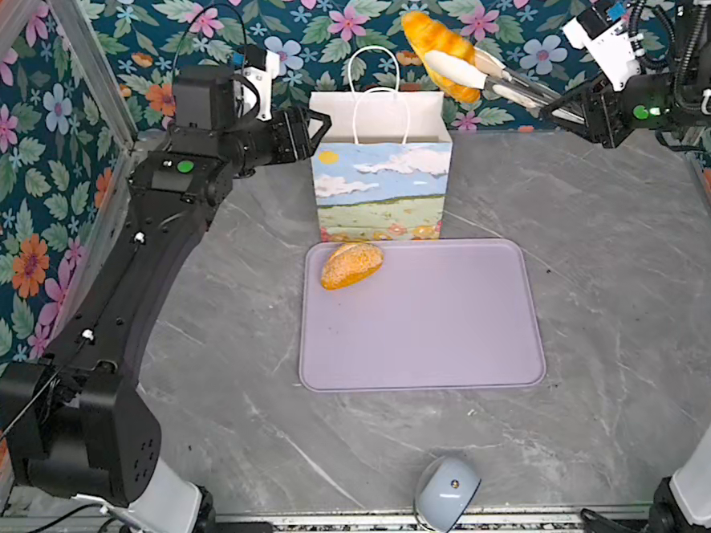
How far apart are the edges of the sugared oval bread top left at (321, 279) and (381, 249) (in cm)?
11.2
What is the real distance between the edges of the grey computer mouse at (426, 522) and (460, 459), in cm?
8.5
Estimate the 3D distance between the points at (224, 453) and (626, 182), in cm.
86.3
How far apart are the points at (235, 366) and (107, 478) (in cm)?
48.7
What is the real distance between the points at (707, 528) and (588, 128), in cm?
45.6
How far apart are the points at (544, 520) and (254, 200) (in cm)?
71.6
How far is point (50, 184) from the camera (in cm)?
101.9
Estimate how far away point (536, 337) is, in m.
0.937
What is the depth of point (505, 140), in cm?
122.3
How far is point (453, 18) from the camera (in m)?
1.056
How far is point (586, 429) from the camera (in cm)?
86.2
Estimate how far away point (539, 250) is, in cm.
105.3
